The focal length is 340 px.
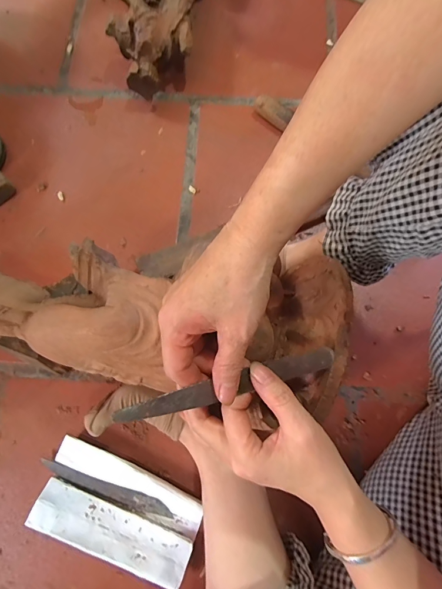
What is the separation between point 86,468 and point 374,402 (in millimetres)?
412

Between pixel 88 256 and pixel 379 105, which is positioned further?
pixel 88 256

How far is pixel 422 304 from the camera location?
52.4 cm

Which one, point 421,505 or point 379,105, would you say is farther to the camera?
point 421,505

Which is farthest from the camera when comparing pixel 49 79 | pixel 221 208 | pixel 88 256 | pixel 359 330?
pixel 49 79

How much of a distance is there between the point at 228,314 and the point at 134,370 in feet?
0.456

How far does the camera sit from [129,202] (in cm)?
56.9

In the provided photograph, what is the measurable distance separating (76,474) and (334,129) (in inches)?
19.53

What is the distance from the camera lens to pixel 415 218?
0.274 m

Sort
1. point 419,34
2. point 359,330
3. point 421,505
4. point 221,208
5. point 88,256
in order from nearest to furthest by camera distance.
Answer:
point 419,34
point 88,256
point 421,505
point 359,330
point 221,208

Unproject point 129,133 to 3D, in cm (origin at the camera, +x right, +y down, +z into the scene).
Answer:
(-16.5, -28.9, 60.1)

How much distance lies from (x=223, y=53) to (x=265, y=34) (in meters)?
0.091

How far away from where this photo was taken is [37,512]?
1.408 ft

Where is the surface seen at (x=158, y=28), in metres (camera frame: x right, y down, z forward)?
(-0.103, -0.443, 0.559)

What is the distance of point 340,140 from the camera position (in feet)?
0.624

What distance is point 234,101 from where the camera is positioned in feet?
2.034

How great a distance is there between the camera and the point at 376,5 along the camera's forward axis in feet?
0.553

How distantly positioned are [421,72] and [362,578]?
342mm

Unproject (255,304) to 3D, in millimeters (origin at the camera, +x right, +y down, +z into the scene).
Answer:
(23, 7, 221)

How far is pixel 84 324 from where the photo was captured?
0.959 ft

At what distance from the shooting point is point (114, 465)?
0.444 meters

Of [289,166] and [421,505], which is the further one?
[421,505]

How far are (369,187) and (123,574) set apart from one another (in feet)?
1.738
